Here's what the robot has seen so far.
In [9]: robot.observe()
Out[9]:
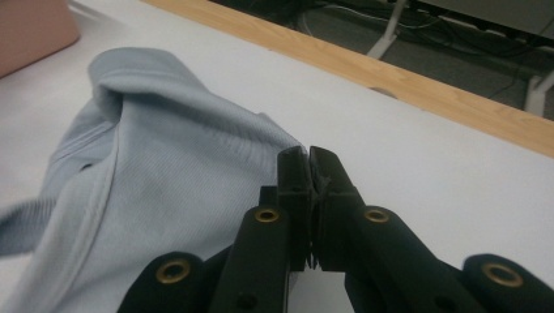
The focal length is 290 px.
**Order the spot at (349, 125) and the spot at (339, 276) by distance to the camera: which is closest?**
The spot at (339, 276)

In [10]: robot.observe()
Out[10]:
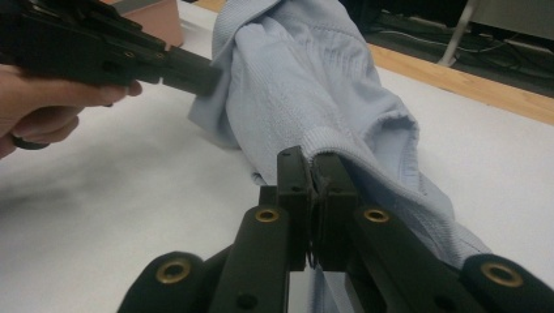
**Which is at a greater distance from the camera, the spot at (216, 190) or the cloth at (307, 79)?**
The spot at (216, 190)

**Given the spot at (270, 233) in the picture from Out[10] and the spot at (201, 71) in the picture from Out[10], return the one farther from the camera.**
The spot at (201, 71) in the picture from Out[10]

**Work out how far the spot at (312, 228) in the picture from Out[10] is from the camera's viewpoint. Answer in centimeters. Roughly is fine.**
About 8 cm

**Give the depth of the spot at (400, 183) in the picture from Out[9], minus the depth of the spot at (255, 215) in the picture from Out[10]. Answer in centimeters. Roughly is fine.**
18 cm

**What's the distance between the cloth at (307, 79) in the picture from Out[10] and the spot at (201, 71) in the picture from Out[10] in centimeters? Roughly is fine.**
About 8 cm

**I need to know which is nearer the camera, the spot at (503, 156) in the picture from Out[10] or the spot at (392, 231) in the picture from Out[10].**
The spot at (392, 231) in the picture from Out[10]

